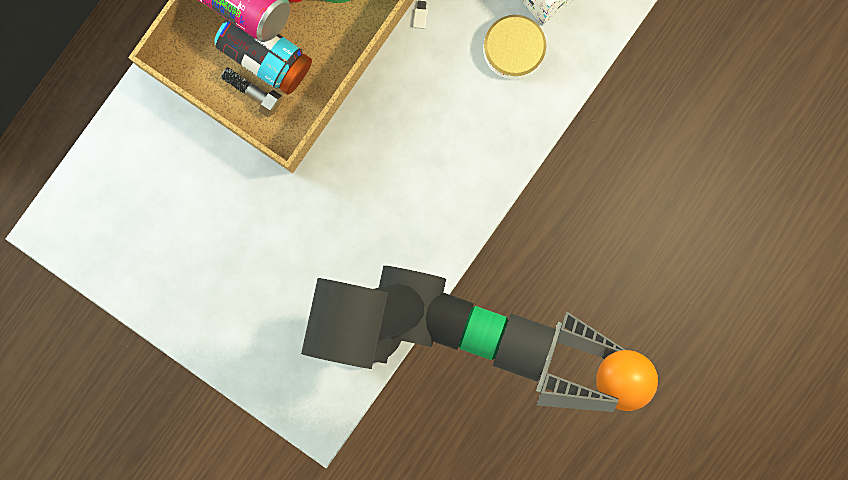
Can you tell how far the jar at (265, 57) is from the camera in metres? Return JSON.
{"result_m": 2.09}
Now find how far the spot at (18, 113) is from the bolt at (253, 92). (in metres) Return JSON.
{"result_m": 1.01}
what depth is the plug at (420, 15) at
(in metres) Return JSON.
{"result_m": 2.15}
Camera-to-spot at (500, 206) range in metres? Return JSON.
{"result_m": 2.14}
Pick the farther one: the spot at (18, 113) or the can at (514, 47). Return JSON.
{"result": "spot at (18, 113)"}
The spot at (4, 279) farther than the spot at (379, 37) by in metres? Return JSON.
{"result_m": 0.87}
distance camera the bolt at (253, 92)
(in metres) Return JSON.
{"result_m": 2.12}
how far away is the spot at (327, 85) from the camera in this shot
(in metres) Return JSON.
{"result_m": 2.15}
